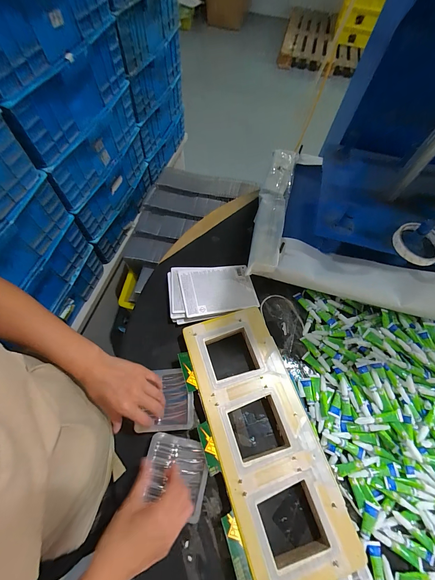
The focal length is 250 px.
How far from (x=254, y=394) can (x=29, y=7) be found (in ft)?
2.44

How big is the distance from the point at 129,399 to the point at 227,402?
173 mm

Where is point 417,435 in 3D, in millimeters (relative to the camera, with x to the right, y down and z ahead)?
(352, 255, 447)

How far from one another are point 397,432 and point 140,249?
76.4cm

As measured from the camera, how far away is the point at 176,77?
2.903ft

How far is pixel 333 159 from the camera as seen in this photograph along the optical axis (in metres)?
0.60

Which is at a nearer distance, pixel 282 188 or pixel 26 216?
pixel 26 216

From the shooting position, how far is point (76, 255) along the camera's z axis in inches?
25.98

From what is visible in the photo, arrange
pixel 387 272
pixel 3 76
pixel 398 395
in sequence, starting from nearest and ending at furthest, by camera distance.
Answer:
1. pixel 3 76
2. pixel 398 395
3. pixel 387 272

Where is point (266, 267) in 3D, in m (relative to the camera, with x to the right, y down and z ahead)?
(0.107, -0.049, 0.552)

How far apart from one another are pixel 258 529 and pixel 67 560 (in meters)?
0.28

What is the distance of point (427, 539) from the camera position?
0.41m

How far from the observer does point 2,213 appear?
441 millimetres

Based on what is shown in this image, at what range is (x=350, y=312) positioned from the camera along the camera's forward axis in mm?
575

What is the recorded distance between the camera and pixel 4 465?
22.1 cm

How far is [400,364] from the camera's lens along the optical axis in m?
0.49

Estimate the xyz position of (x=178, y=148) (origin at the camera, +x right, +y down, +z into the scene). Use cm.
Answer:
(-16.7, -60.6, 108.9)

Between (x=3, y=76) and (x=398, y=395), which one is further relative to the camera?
(x=398, y=395)

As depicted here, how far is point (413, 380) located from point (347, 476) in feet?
0.70

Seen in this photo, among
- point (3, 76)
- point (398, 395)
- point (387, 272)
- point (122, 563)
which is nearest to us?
point (122, 563)

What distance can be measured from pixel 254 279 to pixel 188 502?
1.342 feet

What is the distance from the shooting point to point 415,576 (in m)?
0.39

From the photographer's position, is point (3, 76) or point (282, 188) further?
point (282, 188)
